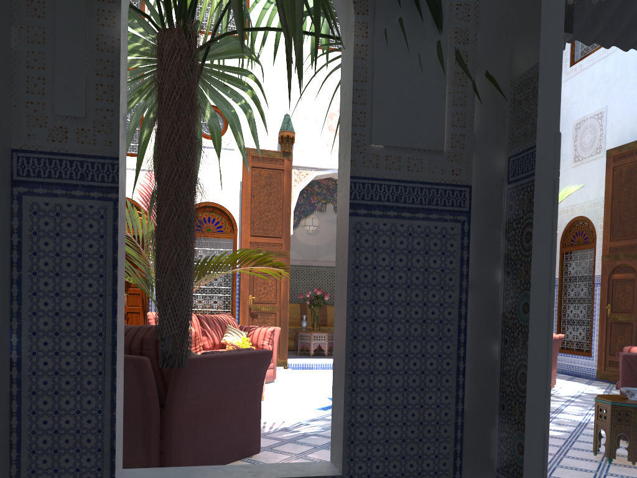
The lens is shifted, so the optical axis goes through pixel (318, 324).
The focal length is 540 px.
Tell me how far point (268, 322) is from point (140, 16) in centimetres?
416

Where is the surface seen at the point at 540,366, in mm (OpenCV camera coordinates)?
(661, 124, 1623)

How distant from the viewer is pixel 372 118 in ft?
5.80

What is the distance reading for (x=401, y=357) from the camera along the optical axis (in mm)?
1830

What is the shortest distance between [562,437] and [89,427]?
2.80 metres

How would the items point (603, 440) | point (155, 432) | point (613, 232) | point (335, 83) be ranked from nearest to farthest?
1. point (155, 432)
2. point (603, 440)
3. point (613, 232)
4. point (335, 83)

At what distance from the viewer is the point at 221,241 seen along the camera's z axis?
8.48 metres

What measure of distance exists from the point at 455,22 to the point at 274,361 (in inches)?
156

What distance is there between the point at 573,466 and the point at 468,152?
5.69 feet

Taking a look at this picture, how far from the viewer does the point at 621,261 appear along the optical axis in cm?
569

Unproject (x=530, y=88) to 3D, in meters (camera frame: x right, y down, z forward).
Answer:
(0.69, -0.77, 1.77)

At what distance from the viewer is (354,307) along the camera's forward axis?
1787 mm

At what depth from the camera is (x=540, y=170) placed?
1.60 metres

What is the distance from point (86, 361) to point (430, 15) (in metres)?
1.56

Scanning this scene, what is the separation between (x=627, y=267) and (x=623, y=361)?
2962 mm

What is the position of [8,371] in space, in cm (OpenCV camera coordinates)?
(-89, 13, 156)

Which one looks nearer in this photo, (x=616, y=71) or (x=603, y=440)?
(x=603, y=440)

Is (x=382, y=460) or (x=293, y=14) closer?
(x=293, y=14)

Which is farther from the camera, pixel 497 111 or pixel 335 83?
pixel 335 83

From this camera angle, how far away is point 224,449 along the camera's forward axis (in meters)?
2.52

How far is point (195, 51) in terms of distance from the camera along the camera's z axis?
202 centimetres

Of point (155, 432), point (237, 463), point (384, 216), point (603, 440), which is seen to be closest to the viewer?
point (384, 216)

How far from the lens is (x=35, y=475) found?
1.60 m
